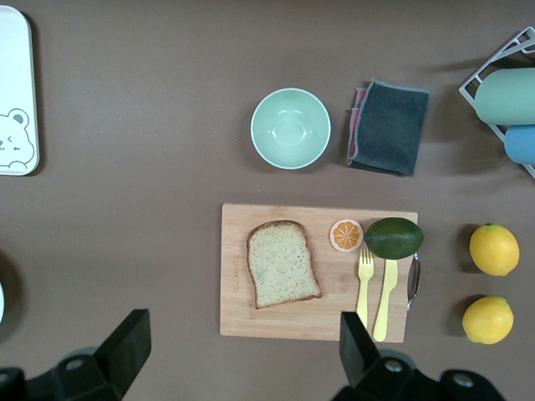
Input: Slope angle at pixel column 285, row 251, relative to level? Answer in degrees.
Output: 1°
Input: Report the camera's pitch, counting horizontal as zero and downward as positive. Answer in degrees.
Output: 82°
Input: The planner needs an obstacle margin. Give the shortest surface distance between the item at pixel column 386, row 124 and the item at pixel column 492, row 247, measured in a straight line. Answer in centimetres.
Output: 14.1 cm
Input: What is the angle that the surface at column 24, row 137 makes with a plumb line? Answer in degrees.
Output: 89°
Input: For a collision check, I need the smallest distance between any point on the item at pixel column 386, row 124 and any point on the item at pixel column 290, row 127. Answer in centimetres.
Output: 3.8 cm
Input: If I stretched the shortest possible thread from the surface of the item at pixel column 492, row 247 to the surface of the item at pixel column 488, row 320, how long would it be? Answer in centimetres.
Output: 4.6 cm
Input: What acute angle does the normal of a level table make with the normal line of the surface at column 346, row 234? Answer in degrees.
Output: 1°
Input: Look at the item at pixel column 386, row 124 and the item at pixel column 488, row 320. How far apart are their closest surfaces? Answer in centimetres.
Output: 24.4 cm
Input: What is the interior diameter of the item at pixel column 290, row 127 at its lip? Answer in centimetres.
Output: 10.8 cm
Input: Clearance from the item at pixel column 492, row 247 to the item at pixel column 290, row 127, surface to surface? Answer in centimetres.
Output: 28.7 cm
